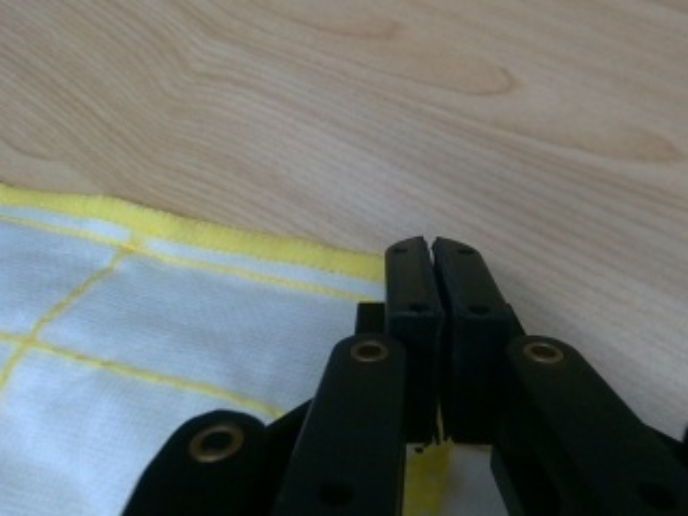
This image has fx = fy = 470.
Operator: what depth is the cloth at (89, 355) at
a: 35 mm
b: 18 mm
c: 65 mm
d: 123 mm
Robot: d
Operator: depth of point (24, 340)
a: 1176 mm
b: 126 mm
c: 559 mm
d: 266 mm
Robot: b
Operator: Report the depth value at point (271, 377).
a: 116 mm
b: 1112 mm
c: 246 mm
d: 523 mm
Robot: a
Operator: Relative to point (598, 467), how far back does point (570, 246) sit?
a: 69 mm
b: 142 mm
Robot: a
